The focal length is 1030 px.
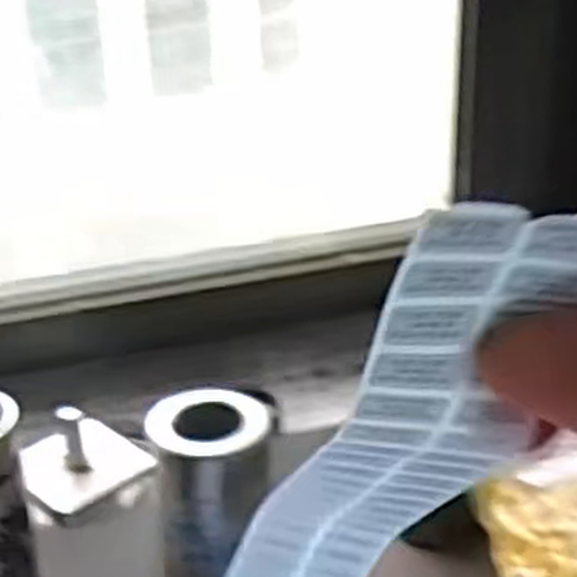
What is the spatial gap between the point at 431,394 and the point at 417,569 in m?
0.45

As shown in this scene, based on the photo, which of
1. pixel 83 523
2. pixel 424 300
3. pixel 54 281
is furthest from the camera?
pixel 54 281

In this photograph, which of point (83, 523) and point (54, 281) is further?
point (54, 281)

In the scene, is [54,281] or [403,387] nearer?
[403,387]

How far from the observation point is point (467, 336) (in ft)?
0.73

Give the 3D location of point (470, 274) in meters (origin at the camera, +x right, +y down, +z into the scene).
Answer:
(0.036, -0.003, 0.211)

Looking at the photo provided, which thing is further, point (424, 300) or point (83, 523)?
point (83, 523)

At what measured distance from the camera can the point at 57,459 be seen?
571mm

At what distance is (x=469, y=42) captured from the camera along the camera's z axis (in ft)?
2.45

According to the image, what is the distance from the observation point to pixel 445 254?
204 mm

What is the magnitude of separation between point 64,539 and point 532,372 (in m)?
0.40

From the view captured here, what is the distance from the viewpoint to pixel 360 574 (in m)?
0.36

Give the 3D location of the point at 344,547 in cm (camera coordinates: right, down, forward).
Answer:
(1.8, 8.7, 34.5)

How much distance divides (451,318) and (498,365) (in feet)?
0.05

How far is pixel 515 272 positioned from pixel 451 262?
15 mm

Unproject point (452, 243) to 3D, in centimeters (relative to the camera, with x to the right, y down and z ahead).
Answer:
(3.1, -0.8, 20.2)

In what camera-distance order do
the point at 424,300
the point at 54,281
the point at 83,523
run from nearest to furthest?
1. the point at 424,300
2. the point at 83,523
3. the point at 54,281

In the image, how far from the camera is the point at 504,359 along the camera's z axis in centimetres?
22.1

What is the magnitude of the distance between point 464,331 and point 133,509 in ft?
1.33

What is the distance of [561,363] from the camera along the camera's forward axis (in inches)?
8.46

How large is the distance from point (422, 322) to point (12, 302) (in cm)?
57.1

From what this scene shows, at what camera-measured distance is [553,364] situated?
0.709ft

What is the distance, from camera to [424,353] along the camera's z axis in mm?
222
